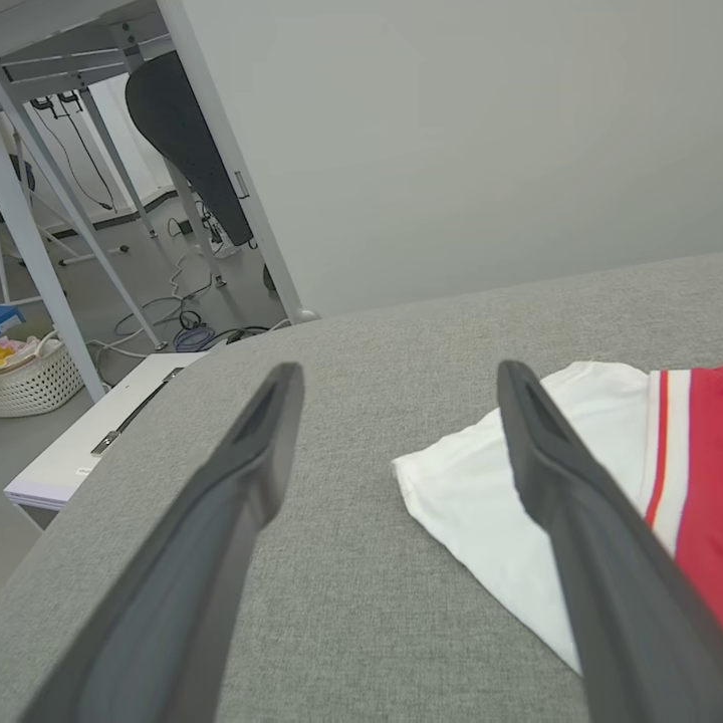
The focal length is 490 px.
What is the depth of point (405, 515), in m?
0.234
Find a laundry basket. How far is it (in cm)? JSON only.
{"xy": [23, 376], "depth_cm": 113.6}
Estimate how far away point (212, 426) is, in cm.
35.3
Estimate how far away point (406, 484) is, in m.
0.236
